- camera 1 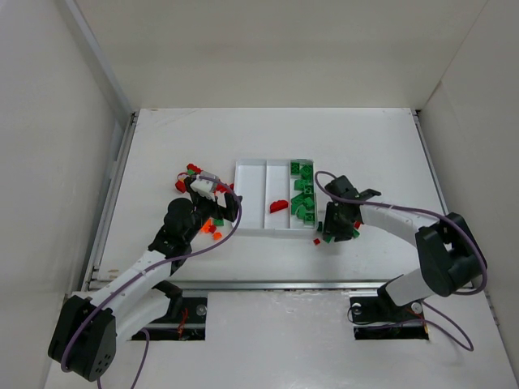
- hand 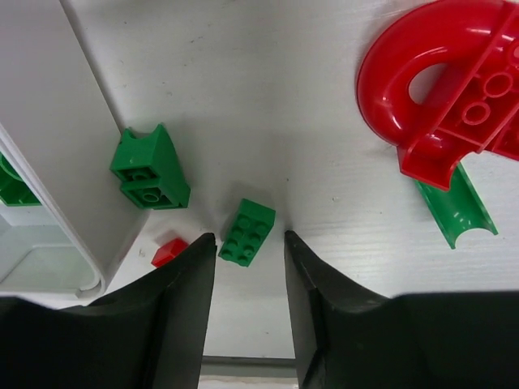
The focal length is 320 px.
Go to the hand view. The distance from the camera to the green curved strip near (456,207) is 11.3 centimeters.
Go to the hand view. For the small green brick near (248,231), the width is 1.6 centimeters.
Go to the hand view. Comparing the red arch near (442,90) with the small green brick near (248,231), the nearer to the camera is the red arch.
